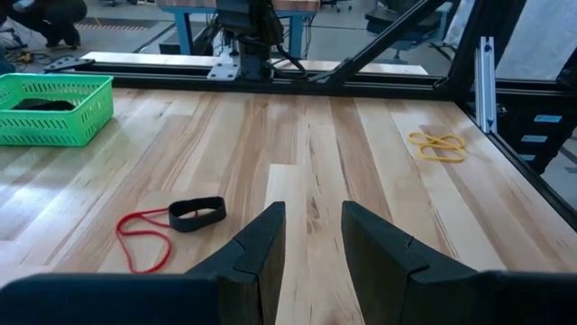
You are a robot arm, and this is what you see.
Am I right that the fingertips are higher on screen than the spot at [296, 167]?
No.
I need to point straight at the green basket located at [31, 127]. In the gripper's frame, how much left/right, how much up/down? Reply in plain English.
Move 32.6 cm to the left and 2.2 cm down.
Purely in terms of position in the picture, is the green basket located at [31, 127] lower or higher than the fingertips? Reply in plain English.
In the picture, the green basket located at [31, 127] appears higher than the fingertips.
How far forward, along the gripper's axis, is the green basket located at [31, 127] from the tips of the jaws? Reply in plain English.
24.7 cm ahead.
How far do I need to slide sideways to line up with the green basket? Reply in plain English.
Best guess: 32.6 cm to the left.
